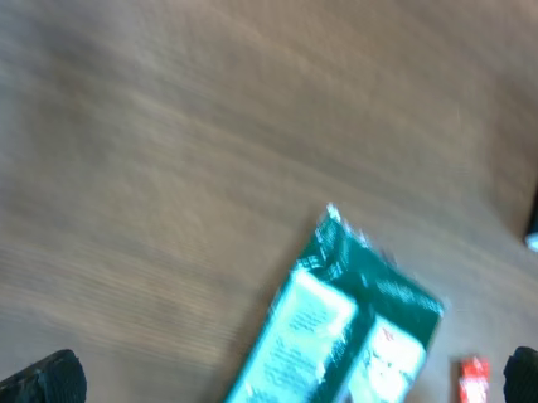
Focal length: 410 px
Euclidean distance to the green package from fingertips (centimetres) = 18
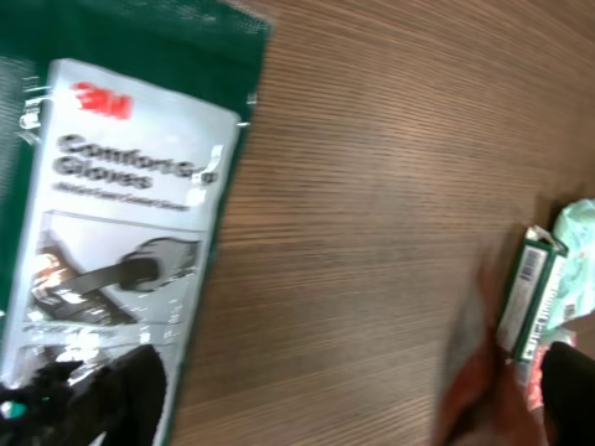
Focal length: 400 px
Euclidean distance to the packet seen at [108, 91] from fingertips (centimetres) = 11
